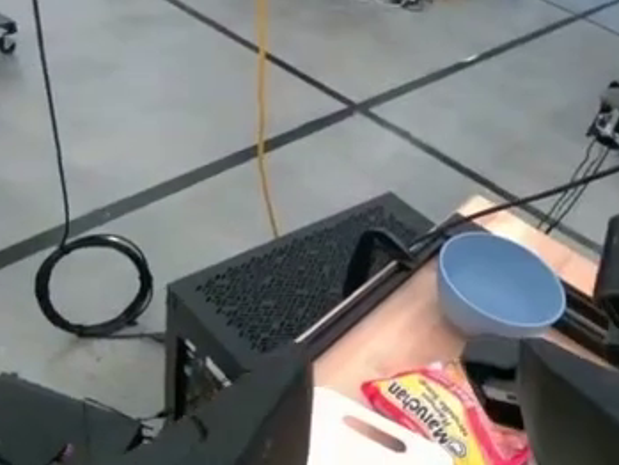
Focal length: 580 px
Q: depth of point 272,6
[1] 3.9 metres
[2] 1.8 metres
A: 1
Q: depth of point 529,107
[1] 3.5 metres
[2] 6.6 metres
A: 1
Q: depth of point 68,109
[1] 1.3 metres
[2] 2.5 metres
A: 2
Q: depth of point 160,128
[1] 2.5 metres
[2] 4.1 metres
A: 1
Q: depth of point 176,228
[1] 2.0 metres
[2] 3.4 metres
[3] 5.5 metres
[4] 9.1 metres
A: 1
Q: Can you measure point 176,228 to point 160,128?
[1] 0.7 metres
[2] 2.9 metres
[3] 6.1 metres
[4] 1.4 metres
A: 1
